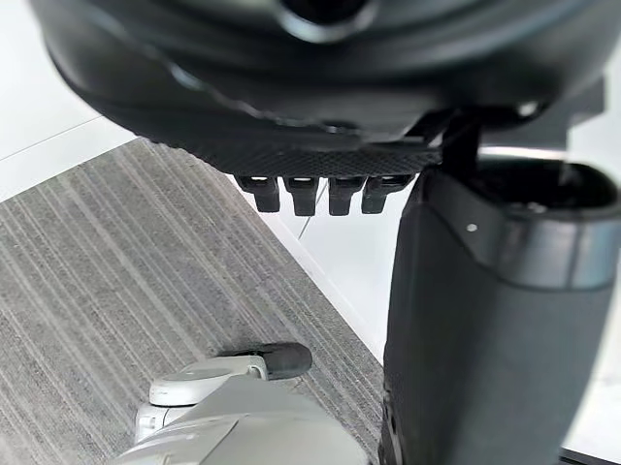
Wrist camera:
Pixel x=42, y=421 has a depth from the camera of 464 millimeters.
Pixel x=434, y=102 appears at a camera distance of 46 millimeters.
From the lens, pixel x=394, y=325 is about 71 millimeters away.
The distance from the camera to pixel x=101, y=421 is 484 millimeters.
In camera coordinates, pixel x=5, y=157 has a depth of 452 millimeters.
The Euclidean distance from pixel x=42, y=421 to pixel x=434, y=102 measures 708 millimeters.
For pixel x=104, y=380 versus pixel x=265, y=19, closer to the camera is pixel x=265, y=19.
